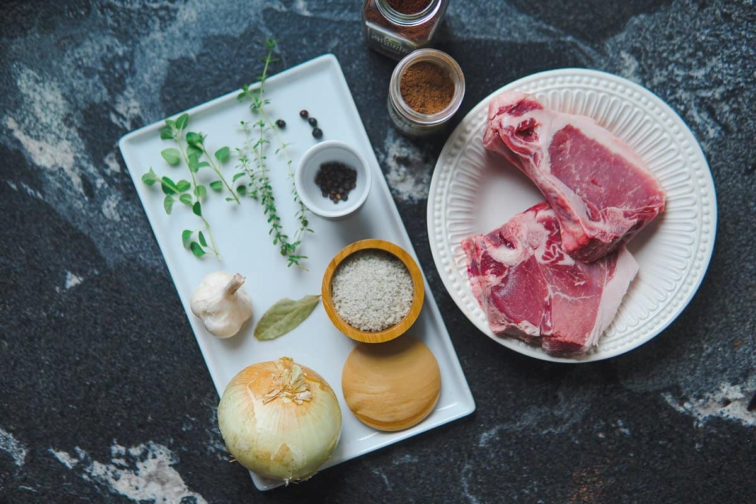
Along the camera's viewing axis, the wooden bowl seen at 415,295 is 54.2 cm out.
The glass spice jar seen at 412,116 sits 52.9 cm from the camera.
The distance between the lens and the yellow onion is 53.1 cm.
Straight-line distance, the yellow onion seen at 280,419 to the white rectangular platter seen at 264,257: 13.7 cm.
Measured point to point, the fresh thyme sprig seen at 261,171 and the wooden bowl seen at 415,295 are 16.9 cm apart.
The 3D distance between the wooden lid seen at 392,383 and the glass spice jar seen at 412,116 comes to 22.0 cm.
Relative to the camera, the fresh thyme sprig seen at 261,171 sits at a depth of 57.8 cm.
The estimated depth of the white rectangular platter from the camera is 58.0 cm.
